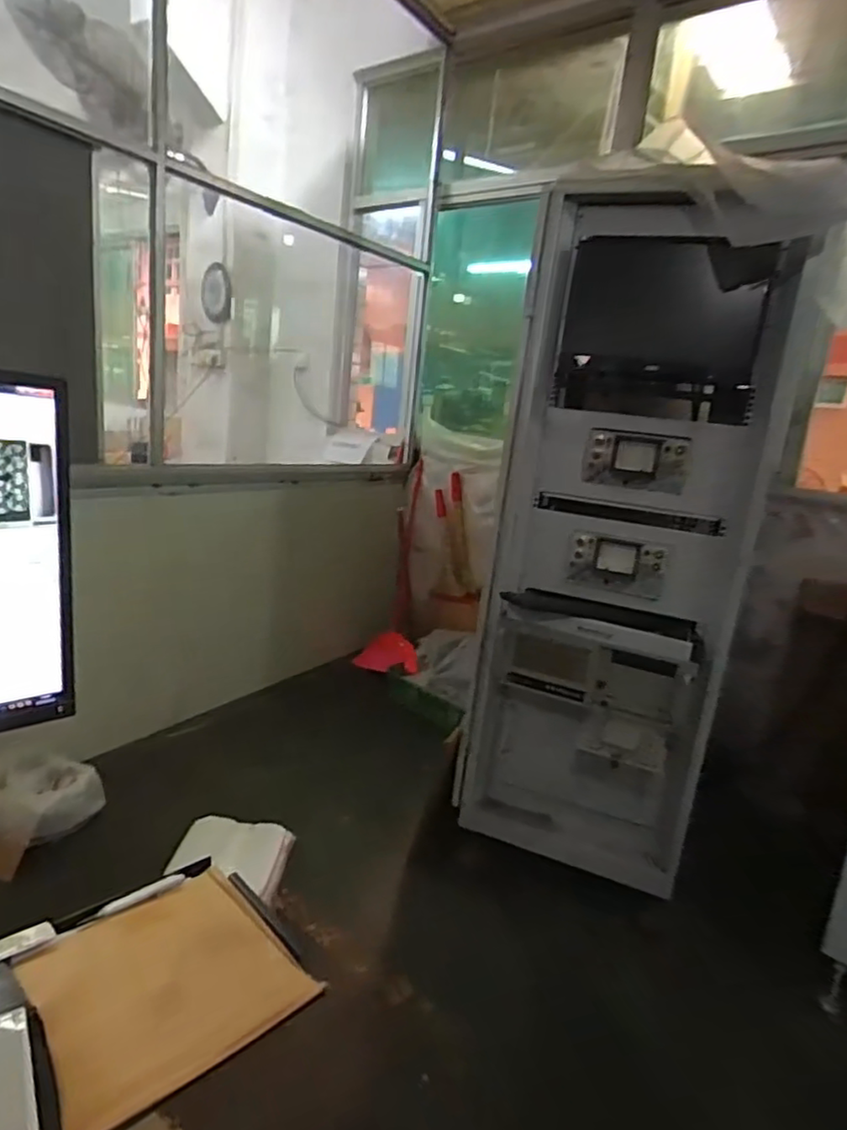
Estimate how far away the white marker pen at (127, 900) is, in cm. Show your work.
Opposite edges: (79, 924), (185, 878)
Actual size parallel to the image plane ≈ 11.8 cm
Size in the image = √((185 - 79)² + (924 - 878)²) = 116 px
Focal length ≈ 630 px
Depth = focal length × actual size / size in the image = 630 × 11.8 / 116 = 64.1 cm
